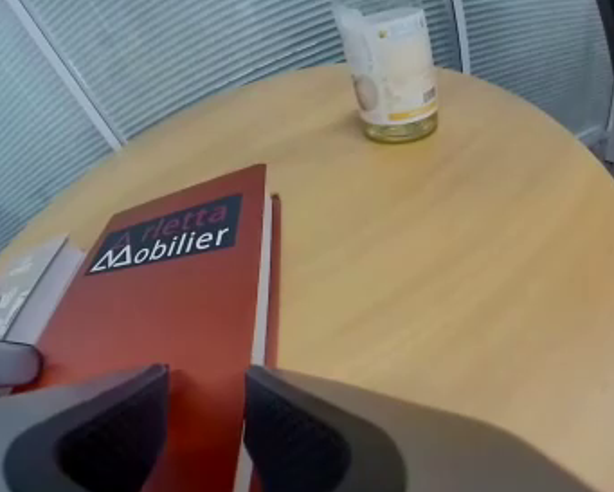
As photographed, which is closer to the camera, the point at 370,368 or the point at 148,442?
the point at 148,442

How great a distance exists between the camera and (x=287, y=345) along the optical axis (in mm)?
141

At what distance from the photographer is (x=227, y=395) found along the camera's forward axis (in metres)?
0.105

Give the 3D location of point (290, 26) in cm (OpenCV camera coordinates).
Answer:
(0.0, -55.4, 59.0)

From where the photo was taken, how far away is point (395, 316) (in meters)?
0.141

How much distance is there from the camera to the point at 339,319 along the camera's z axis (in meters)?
0.145

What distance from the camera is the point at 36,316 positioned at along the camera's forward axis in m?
0.173

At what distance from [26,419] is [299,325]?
12.6 cm

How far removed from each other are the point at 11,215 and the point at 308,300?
1215 mm

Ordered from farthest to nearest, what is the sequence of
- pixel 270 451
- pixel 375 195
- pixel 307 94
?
pixel 307 94
pixel 375 195
pixel 270 451

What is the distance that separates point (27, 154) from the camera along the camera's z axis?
53.2cm

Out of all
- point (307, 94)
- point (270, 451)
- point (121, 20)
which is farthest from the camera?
point (121, 20)

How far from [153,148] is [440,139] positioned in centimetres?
49.0

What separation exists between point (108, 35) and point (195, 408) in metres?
0.821

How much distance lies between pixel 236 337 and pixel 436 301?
0.324ft

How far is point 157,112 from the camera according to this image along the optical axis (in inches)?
24.66

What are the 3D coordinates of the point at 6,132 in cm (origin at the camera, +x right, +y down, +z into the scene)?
(-90.7, -36.8, 45.7)

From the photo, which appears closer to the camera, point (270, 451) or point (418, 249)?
point (270, 451)

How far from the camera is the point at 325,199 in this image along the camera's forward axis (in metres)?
0.215

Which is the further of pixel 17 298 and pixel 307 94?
pixel 307 94

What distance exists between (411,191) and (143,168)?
42.1 centimetres

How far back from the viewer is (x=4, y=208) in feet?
1.965

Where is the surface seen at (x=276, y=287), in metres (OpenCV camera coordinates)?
(-0.018, 0.025, 0.168)
